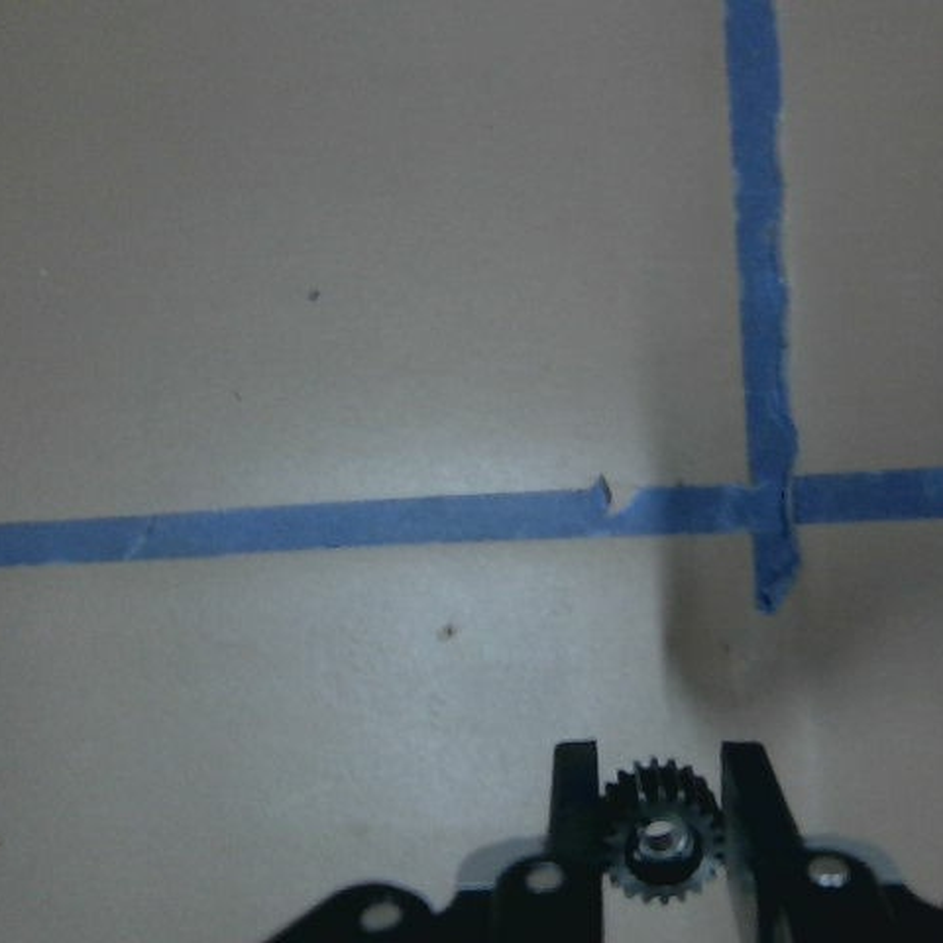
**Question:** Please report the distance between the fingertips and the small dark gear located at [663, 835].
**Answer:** Around 1.0 centimetres

